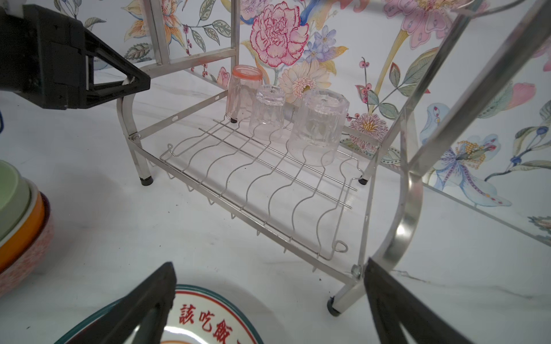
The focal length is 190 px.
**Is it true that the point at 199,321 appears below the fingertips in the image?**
yes

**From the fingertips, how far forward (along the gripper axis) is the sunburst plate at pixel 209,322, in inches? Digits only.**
1.4

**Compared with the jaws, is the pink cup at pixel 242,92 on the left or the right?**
left

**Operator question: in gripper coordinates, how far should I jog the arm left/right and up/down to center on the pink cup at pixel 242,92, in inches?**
1.6 to the left, 1.4 up

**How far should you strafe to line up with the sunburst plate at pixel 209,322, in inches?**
2.1 to the left

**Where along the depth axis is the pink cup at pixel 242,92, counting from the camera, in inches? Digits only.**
13.7

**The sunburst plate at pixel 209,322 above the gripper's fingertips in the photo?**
no

